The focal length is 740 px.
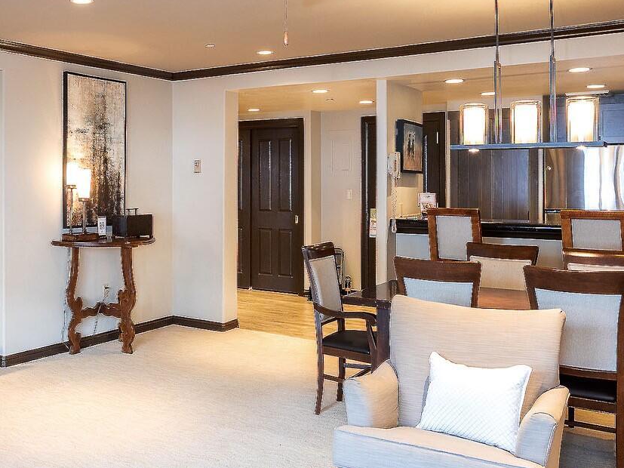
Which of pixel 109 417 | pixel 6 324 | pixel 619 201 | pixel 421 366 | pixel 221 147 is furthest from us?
pixel 619 201

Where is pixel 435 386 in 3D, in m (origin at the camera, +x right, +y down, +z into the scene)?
(0.47, 0.61, 3.23)

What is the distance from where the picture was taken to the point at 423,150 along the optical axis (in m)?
7.82

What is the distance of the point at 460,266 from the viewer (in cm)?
413

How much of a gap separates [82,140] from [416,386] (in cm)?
381

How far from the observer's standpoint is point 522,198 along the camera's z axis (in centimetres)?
866

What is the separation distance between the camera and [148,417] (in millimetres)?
4512

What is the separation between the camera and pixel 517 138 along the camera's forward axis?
15.4ft

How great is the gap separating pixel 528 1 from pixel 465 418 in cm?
263

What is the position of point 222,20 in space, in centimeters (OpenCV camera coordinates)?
(-59, -140, 469)

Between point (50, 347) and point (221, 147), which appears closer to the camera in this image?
point (50, 347)

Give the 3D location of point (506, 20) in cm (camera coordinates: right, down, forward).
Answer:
(127, -144, 512)

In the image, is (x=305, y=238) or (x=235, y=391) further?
(x=305, y=238)

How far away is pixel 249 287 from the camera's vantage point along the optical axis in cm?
954

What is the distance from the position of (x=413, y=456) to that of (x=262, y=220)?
659 cm

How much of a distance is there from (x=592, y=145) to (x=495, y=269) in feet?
3.52

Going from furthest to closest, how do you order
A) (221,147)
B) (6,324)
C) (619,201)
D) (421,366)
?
(619,201), (221,147), (6,324), (421,366)

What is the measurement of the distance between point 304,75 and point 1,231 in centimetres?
292

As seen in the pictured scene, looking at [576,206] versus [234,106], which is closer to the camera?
[234,106]

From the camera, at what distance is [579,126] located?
458cm

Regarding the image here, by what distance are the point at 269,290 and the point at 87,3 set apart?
5.73 m

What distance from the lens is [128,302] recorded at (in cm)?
602

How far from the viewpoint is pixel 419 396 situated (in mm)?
3396
